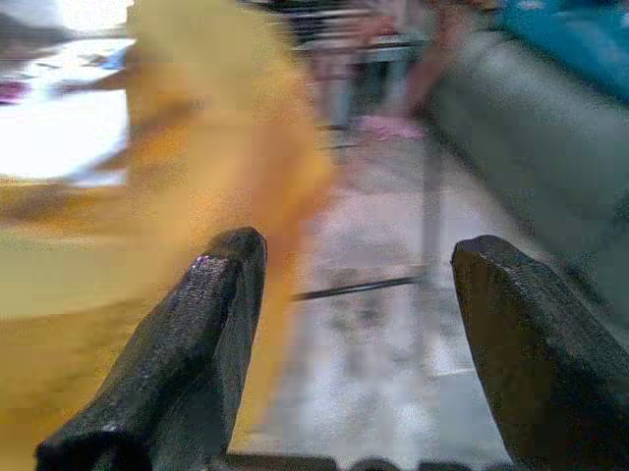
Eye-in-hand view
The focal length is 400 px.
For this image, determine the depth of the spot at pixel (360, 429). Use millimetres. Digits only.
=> 779
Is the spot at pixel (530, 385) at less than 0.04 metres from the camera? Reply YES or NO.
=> NO
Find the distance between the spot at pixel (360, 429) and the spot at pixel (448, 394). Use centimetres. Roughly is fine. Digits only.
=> 20
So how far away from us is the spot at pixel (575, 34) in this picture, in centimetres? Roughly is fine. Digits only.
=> 88
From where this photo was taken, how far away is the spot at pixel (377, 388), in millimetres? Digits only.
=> 832
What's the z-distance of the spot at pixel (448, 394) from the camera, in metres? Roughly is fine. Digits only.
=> 0.82
